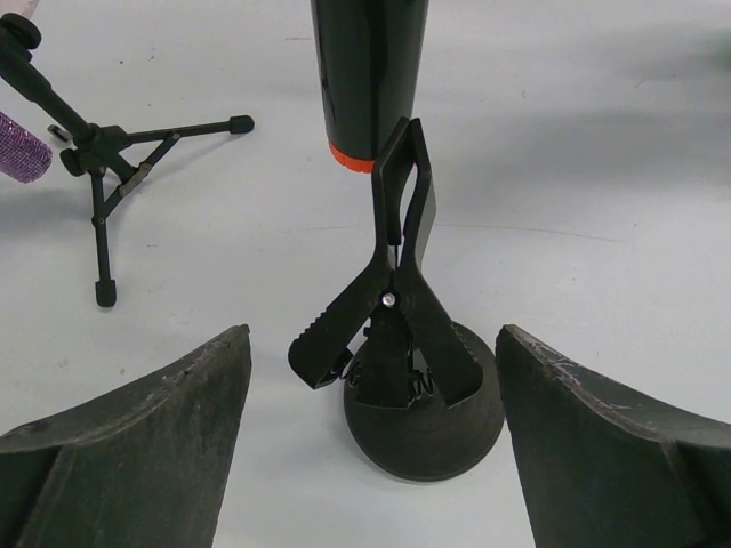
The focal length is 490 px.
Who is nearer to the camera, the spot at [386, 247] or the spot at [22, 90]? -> The spot at [386, 247].
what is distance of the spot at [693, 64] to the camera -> About 40.2 centimetres.
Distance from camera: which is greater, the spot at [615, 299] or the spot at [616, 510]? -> The spot at [615, 299].
